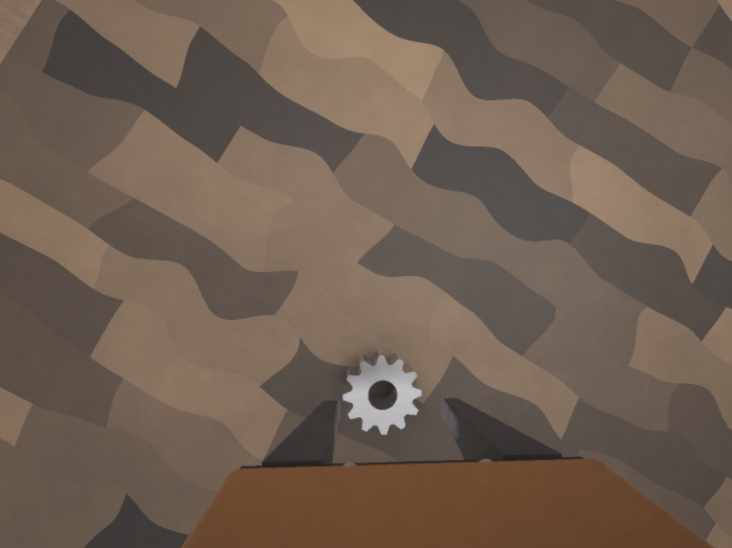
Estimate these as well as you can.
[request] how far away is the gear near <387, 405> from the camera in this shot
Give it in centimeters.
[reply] around 14.5 cm
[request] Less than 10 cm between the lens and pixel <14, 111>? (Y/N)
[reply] N
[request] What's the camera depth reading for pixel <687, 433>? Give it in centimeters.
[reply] around 16.3 cm
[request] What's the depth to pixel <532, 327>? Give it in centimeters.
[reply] around 15.8 cm
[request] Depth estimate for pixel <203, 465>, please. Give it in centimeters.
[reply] around 14.9 cm
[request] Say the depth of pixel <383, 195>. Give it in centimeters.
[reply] around 15.3 cm
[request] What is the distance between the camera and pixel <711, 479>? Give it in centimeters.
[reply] around 16.4 cm
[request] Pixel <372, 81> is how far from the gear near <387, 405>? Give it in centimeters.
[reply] around 16.2 cm
